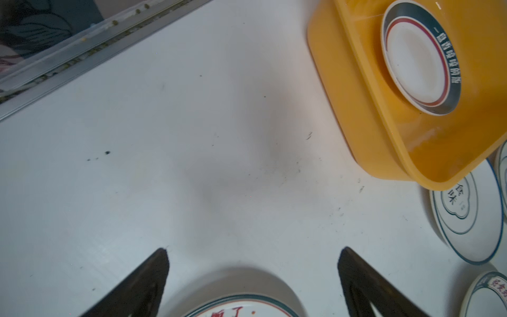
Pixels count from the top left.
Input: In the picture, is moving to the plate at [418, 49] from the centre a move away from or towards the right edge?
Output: Towards
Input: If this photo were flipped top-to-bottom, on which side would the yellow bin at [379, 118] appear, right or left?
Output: Right
